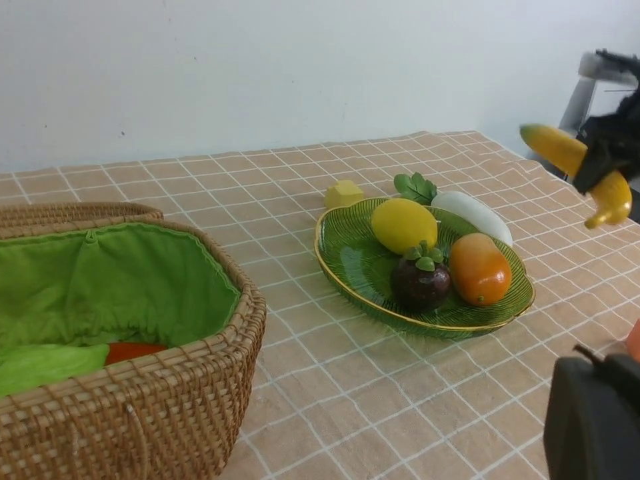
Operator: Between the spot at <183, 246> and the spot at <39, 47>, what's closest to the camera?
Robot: The spot at <183, 246>
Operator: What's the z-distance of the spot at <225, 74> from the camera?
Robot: 84.5 centimetres
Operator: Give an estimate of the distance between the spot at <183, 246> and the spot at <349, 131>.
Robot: 62.1 centimetres
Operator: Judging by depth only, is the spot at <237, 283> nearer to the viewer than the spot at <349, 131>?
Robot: Yes
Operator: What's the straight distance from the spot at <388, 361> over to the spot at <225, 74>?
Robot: 48.0 centimetres
